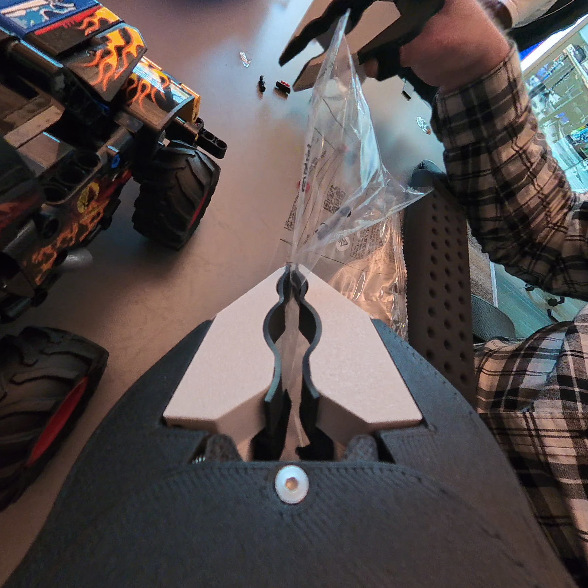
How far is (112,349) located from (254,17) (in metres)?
0.39

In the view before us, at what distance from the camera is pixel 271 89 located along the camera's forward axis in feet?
0.91

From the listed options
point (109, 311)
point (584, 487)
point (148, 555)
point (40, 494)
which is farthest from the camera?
point (584, 487)

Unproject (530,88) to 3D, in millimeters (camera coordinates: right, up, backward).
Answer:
(2998, 2597, -3479)

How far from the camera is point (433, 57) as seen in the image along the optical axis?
270 mm

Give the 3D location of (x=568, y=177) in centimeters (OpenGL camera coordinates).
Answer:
(344.4, 145.2, -342.3)

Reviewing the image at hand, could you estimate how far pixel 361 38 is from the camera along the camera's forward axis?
23.6cm

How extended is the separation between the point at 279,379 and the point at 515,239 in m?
0.45

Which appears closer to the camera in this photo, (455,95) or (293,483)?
(293,483)

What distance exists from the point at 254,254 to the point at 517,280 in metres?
2.95

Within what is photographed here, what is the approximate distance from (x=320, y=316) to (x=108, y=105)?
0.10m

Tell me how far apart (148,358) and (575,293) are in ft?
1.71

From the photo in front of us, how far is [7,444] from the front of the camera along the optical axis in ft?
0.23

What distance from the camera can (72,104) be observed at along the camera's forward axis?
7.2cm

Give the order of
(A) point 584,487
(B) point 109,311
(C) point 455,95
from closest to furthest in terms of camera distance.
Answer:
(B) point 109,311, (A) point 584,487, (C) point 455,95

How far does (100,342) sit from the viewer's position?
134 mm

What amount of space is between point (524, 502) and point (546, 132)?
526.4cm

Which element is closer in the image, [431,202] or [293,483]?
[293,483]

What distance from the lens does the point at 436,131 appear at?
0.35 m

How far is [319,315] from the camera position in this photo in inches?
3.83

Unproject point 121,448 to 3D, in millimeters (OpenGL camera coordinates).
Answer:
(-37, -34, -58)

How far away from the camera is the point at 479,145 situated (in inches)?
12.67

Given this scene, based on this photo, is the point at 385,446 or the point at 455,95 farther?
the point at 455,95
